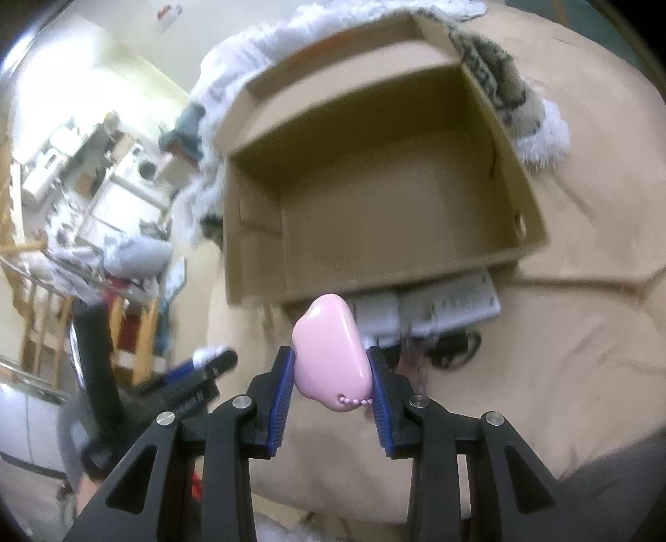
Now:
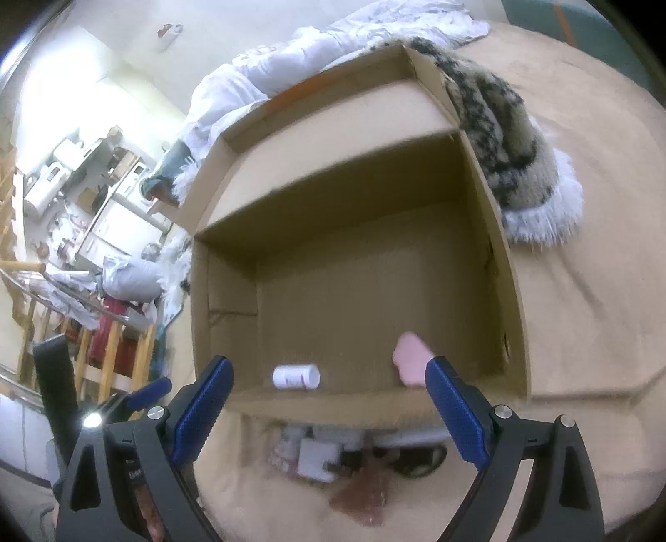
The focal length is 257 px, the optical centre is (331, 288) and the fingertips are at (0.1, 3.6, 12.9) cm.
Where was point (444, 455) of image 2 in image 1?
[479, 343]
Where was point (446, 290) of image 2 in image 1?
[459, 193]
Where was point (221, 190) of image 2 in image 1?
[252, 121]
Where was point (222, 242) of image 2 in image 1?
[253, 163]
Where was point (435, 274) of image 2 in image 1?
[447, 181]
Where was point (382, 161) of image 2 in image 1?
[397, 87]
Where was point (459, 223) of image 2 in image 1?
[464, 145]
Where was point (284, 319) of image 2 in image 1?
[310, 235]
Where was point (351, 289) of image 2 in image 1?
[373, 199]
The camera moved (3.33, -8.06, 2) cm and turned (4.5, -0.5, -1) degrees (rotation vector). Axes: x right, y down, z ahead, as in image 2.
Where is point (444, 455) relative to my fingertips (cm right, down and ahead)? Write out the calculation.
Same point in image 1: (479, 343)
Lens distortion: too large to triangulate
Depth ≈ 17.1 cm
Right of the camera ≈ 9.7 cm
Down from the camera ≈ 14.4 cm
Offset = (right, down, depth) - fingertips = (9.7, 14.4, 17.1) - (0.1, 3.6, 12.9) = (9.6, 10.8, 4.2) cm
If I closed now, would that point be between the fingertips? no
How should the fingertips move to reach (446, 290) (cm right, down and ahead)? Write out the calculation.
Same point in image 1: (459, 193)
Lens distortion: too large to triangulate
Depth ≈ 22.2 cm
Right of the camera ≈ 10.8 cm
Down from the camera ≈ 0.2 cm
Offset = (right, down, depth) - fingertips = (10.8, 0.2, 22.2) - (0.1, 3.6, 12.9) = (10.7, -3.4, 9.3) cm
If I closed now, would that point be between the fingertips? no
